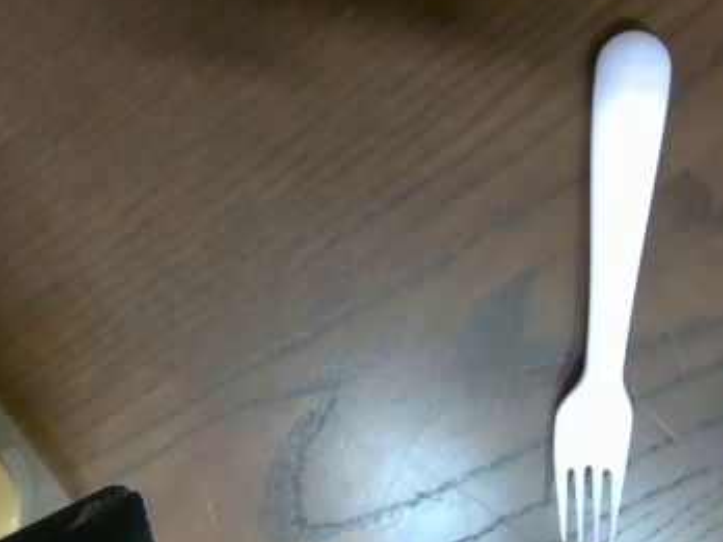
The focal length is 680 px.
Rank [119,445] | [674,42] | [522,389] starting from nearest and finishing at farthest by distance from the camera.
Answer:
[674,42], [522,389], [119,445]

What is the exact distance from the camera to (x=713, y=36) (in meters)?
0.187

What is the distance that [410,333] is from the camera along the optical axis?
21.6 centimetres

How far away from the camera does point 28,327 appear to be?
0.231 meters

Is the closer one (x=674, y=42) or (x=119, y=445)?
(x=674, y=42)

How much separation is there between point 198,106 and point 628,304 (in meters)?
0.142

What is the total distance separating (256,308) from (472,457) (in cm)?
8.6

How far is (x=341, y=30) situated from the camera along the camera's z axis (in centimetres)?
20.1

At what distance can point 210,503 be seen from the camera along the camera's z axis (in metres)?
0.236

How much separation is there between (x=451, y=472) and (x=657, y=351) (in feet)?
0.260

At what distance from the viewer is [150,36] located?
208mm

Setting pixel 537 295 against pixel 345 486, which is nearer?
pixel 537 295

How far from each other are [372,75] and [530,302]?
8.4 cm

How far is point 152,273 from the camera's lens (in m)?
0.222

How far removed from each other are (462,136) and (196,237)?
88mm

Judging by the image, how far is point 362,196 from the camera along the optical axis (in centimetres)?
20.9

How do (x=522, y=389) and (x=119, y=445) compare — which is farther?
(x=119, y=445)

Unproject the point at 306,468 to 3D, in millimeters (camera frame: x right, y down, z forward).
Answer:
(-18, 67, 229)

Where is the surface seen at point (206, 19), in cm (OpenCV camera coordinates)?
(-4.3, -7.2, 20.5)

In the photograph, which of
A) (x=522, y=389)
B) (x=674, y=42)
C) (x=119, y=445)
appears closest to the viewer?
(x=674, y=42)

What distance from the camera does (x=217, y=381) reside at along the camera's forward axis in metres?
0.227

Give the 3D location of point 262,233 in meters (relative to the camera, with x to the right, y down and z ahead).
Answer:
(-0.029, -0.011, 0.215)

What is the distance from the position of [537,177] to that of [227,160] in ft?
0.307
